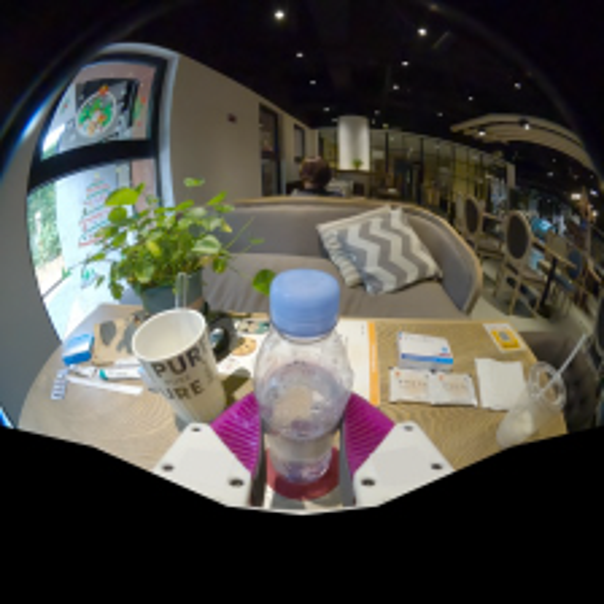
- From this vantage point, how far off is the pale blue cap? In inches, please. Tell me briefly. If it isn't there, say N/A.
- Estimated at 3.2 inches.
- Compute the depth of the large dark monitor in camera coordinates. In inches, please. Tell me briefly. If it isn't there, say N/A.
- N/A
